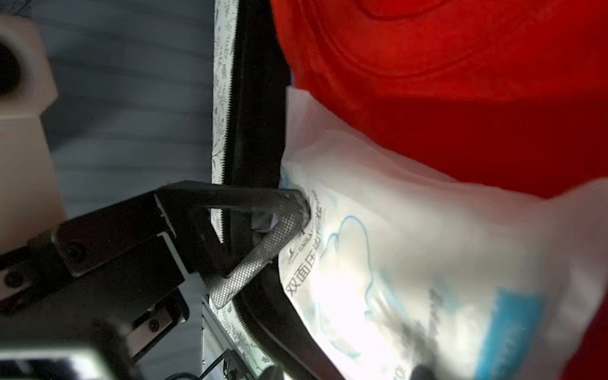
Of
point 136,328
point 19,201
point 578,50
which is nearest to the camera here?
point 578,50

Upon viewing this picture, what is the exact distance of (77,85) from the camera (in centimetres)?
65.1

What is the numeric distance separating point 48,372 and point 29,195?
0.323 feet

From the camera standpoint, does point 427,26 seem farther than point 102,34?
No

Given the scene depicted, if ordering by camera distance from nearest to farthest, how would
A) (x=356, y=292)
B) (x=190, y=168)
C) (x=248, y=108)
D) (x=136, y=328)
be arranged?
(x=356, y=292) → (x=136, y=328) → (x=248, y=108) → (x=190, y=168)

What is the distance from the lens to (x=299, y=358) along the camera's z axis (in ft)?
0.584

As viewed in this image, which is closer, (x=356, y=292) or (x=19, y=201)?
(x=356, y=292)

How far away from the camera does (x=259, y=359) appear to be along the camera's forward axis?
20.43 inches

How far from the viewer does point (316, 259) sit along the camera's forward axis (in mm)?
139

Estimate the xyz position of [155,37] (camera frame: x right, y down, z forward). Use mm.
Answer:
(-282, -277, 698)

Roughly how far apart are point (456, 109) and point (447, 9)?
32 millimetres

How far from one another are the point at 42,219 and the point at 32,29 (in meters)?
0.067

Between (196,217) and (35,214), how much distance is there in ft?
0.197

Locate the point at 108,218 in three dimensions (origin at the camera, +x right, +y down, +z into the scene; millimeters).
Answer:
(-81, 12, 154)

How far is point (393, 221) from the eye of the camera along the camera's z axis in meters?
0.099

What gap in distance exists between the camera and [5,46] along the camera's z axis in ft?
0.435

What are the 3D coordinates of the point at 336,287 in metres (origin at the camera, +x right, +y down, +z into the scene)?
(0.013, 0.034, 0.122)

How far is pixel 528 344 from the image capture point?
0.214ft

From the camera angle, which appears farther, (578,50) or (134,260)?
(134,260)

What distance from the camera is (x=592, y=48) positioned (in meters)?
0.075

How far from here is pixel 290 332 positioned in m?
0.201

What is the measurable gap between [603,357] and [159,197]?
7.21 inches

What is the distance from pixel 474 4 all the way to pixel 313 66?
96 mm
